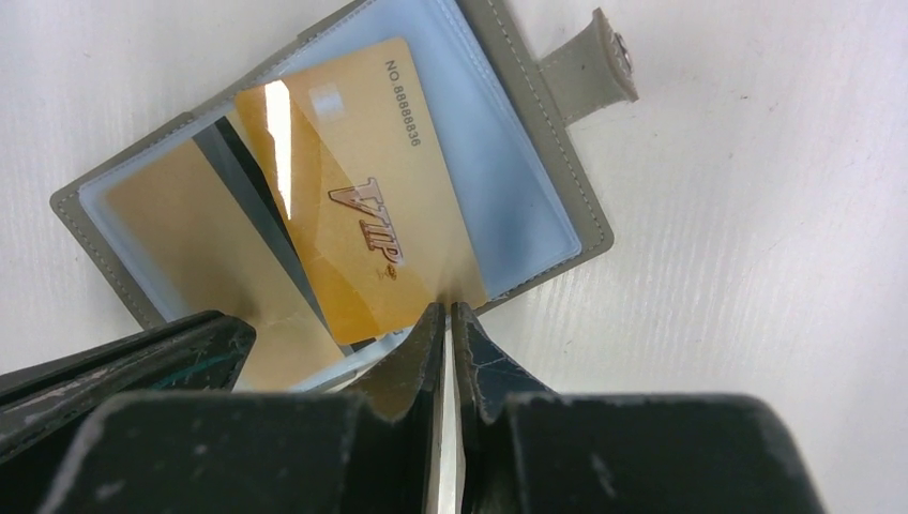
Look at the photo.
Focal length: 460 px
If the gripper were directly over the tan card @ (x=178, y=209) but should be over the gold credit card @ (x=335, y=129), which way should it shift to correct the error, left or right?
right
If the tan card @ (x=178, y=209) were knocked straight sideways toward the farther of the photo's left and right edges, which edge would it head for, right or left?
right
If the image were displayed upside down on a monitor, which of the tan card @ (x=178, y=209) or the gold credit card @ (x=335, y=129) would a viewer see further up the screen?
the tan card
With y measured downward from the top of the image, whose center has the higher y number, the gold credit card @ (x=335, y=129) or the tan card @ (x=178, y=209)?
the tan card
